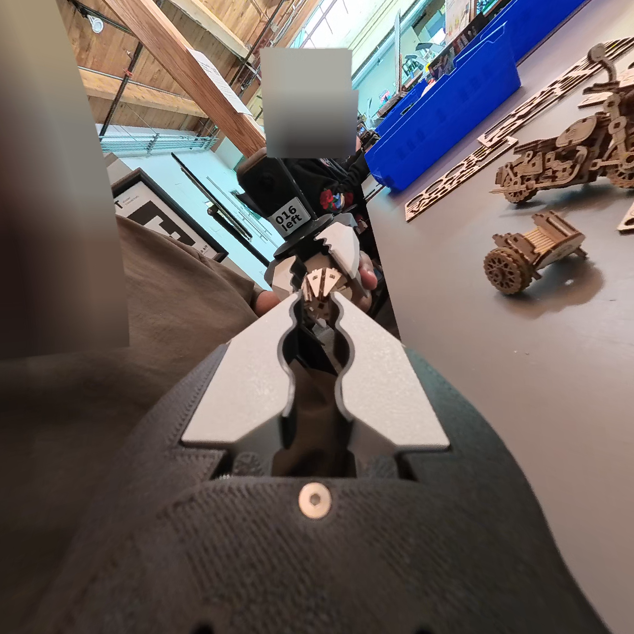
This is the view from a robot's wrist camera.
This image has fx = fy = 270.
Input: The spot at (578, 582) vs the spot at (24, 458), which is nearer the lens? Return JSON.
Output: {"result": "spot at (578, 582)"}
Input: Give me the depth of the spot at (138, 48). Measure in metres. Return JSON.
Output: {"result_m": 2.891}
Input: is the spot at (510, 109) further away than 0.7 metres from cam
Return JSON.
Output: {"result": false}
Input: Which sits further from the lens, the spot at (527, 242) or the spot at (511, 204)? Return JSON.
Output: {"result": "spot at (511, 204)"}
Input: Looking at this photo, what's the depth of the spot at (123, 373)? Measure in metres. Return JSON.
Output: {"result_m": 0.187}
